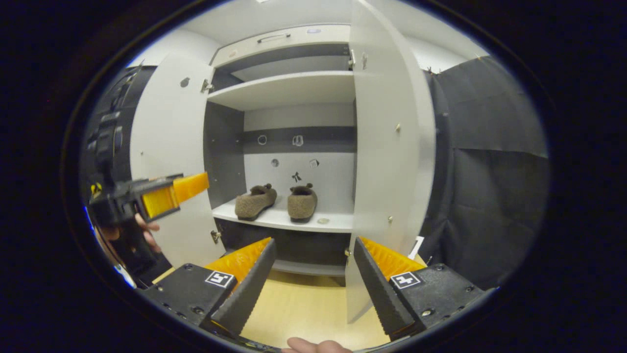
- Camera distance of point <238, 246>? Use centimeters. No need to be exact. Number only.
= 54
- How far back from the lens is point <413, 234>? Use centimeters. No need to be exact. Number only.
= 11
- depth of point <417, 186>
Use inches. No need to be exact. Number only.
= 4
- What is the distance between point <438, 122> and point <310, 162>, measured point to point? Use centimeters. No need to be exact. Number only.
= 88
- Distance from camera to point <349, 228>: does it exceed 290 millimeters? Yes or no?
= yes
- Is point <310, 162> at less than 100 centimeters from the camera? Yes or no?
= yes
